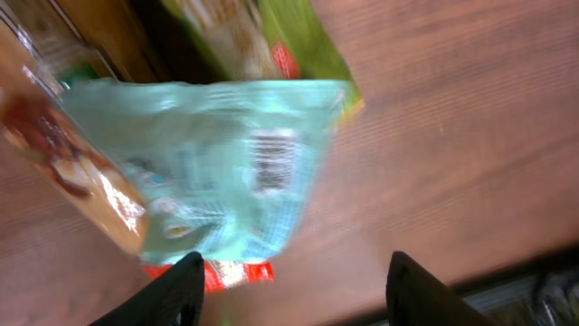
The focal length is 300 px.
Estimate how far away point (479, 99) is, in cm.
19.8
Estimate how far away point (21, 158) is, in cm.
16.8
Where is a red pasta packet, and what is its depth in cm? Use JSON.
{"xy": [226, 274], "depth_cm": 20.8}
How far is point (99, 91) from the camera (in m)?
0.105
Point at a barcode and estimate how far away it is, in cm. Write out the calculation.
Location: (274, 143)
Edge pixels: (253, 162), (293, 162)
Size in the image = 293 - 253 = 40 px
True size: about 1.5 cm
Distance from the camera = focal length * true size / size in the image = 300 * 1.5 / 40 = 11.2 cm
